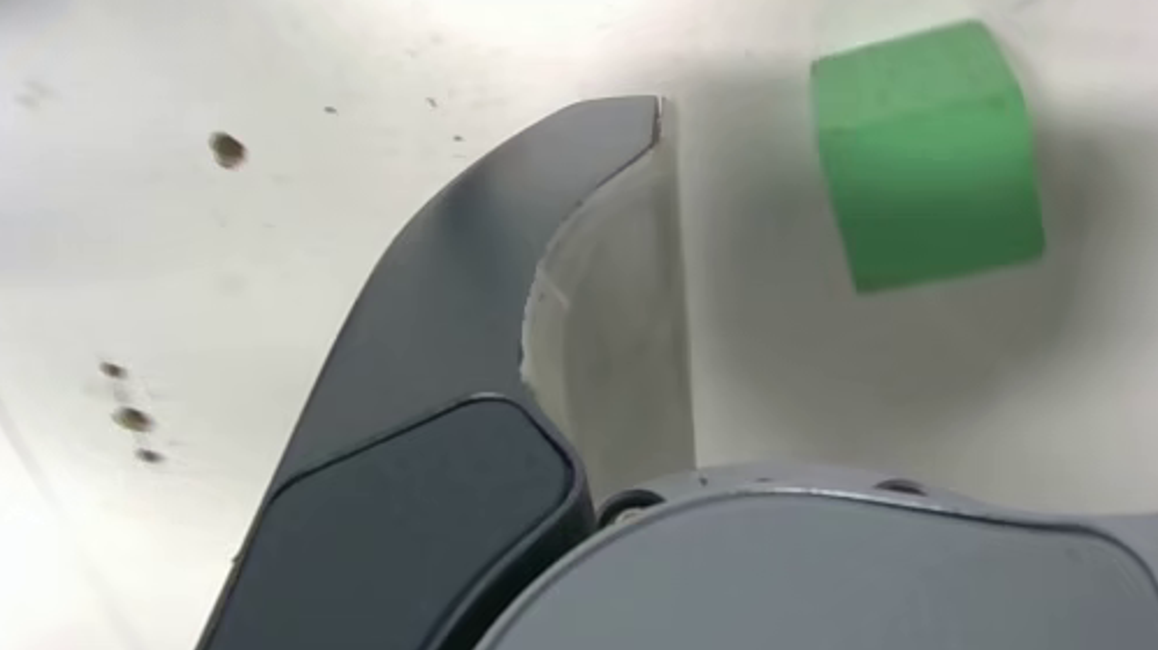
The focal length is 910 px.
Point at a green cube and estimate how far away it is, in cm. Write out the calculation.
Location: (927, 156)
Opposite edges: (825, 179), (1034, 132)
Span in the image = sqrt((1034 - 825)^2 + (179 - 132)^2) = 214 px
Real span: about 4.1 cm
Depth = focal length * real span / span in the image = 910 * 4.1 / 214 = 17.4 cm
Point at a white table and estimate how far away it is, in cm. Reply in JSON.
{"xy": [140, 237], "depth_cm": 26.0}
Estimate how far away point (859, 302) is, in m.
0.242
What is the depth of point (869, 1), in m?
0.203
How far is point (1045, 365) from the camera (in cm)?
24.5
